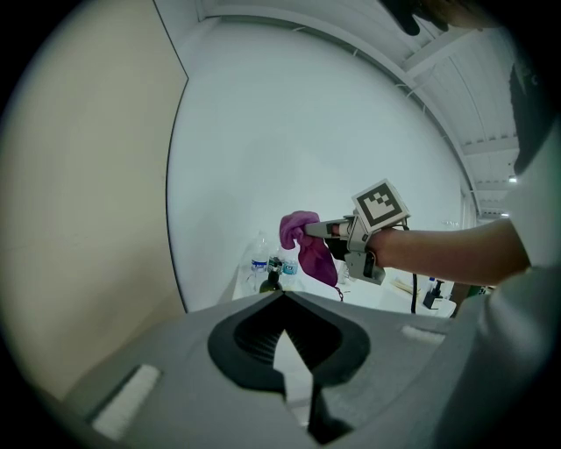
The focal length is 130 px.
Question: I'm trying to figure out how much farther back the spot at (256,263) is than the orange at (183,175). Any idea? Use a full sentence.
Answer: I can't tell, because I don't see any orange.

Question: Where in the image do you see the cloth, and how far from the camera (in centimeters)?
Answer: (313,252), 28.2 centimeters

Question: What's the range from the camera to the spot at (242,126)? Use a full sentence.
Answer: The estimated depth of the spot at (242,126) from the camera is 52.2 centimeters.

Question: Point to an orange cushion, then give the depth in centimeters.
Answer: I can't tell, because I don't see any orange cushion.

